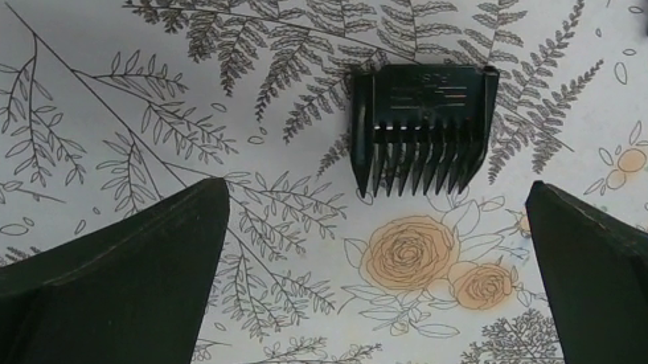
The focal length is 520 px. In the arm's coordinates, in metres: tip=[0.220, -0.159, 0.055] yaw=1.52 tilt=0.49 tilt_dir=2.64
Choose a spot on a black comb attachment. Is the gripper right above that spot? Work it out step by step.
Black comb attachment: at (421, 117)
Where the gripper would land: (358, 146)
Error right in the picture ≈ 0.022 m
Error up in the picture ≈ 0.010 m
Picture right, in the arm's axes = (cos(yaw), sin(yaw)) = (cos(1.52), sin(1.52)) = (0.051, 0.999)
Picture up, in the arm's axes = (-sin(yaw), cos(yaw)) = (-0.999, 0.051)
Move = error right × picture right + error up × picture up = 0.022 × (0.051, 0.999) + 0.010 × (-0.999, 0.051) = (-0.009, 0.022) m
Goal = tip + move = (0.220, -0.159) + (-0.009, 0.022) = (0.211, -0.137) m
Distance to move = √((-0.009)² + 0.022²) = 0.024 m
Lined up (within 0.02 m)? 0.024 ≥ 0.02, so no
